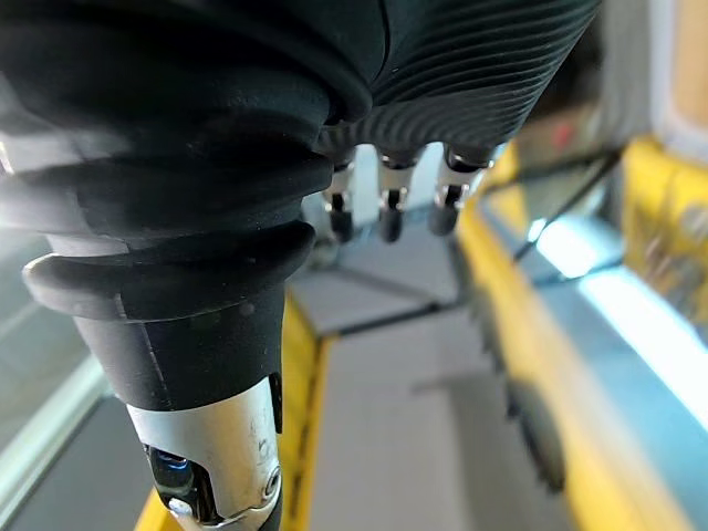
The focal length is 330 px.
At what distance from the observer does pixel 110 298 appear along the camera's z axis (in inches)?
2.10

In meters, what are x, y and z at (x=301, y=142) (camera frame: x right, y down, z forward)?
(-0.008, -0.024, 0.060)

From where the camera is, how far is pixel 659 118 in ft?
2.92

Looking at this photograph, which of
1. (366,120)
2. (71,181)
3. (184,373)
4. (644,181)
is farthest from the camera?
(644,181)

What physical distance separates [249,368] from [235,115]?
0.168 feet

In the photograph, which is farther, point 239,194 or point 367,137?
point 367,137

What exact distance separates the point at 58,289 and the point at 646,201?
1.15 metres

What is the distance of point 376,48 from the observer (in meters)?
0.06

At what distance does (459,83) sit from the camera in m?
0.08

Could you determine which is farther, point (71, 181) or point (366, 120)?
point (366, 120)

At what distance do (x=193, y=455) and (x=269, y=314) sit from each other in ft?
0.12

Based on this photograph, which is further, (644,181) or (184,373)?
(644,181)

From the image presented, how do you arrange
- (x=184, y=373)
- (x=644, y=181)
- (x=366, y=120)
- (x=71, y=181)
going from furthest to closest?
1. (x=644, y=181)
2. (x=366, y=120)
3. (x=184, y=373)
4. (x=71, y=181)

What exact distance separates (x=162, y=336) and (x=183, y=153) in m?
0.03

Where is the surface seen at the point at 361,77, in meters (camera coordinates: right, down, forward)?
(0.003, -0.035, 0.058)

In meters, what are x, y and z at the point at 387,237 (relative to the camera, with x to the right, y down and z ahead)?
(0.025, -0.025, 0.198)

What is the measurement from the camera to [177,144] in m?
0.05

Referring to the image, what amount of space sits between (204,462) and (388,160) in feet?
0.45

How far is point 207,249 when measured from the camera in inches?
2.27

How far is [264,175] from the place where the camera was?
55mm

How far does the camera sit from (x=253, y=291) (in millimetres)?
62

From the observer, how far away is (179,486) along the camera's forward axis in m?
0.08

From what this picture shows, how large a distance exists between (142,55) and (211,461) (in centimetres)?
8.0
